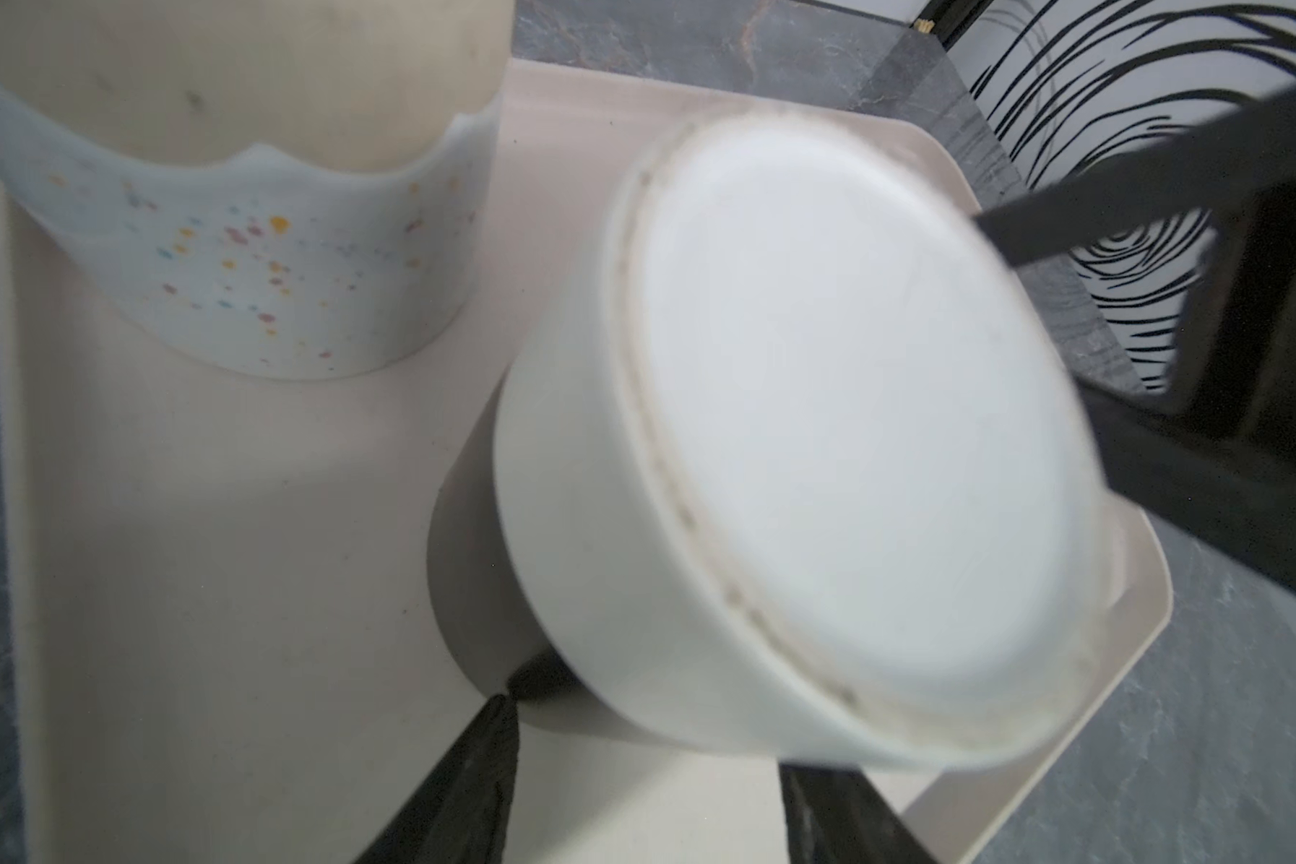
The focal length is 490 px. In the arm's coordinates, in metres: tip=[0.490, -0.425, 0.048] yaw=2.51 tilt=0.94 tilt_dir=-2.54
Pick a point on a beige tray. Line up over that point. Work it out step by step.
Beige tray: pixel (244, 690)
Spot straight below the gripper: (585, 705)
Offset right in the picture ≈ -0.072 m
Offset up in the picture ≈ 0.005 m
Picture right, in the arm's axes = (cos(yaw), sin(yaw)) = (cos(2.51), sin(2.51)) = (-0.807, 0.590)
Picture up, in the arm's axes = (-sin(yaw), cos(yaw)) = (-0.590, -0.807)
Move = offset right × picture right + offset up × picture up = -0.072 × (-0.807, 0.590) + 0.005 × (-0.590, -0.807) = (0.055, -0.047) m
Target = tip + move = (0.490, -0.425) + (0.055, -0.047) = (0.545, -0.472) m
Distance to move = √(0.055² + (-0.047)²) = 0.072 m
Already lined up (within 0.02 m)? 0.072 ≥ 0.02, so no
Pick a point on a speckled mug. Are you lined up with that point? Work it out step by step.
Speckled mug: pixel (292, 269)
Spot straight below the gripper: (585, 705)
Offset right in the picture ≈ -0.072 m
Offset up in the picture ≈ 0.070 m
Picture right, in the arm's axes = (cos(yaw), sin(yaw)) = (cos(2.51), sin(2.51)) = (-0.807, 0.590)
Picture up, in the arm's axes = (-sin(yaw), cos(yaw)) = (-0.590, -0.807)
Move = offset right × picture right + offset up × picture up = -0.072 × (-0.807, 0.590) + 0.070 × (-0.590, -0.807) = (0.017, -0.099) m
Target = tip + move = (0.490, -0.425) + (0.017, -0.099) = (0.507, -0.524) m
Distance to move = √(0.017² + (-0.099)²) = 0.100 m
Lined up (within 0.02 m)? 0.100 ≥ 0.02, so no
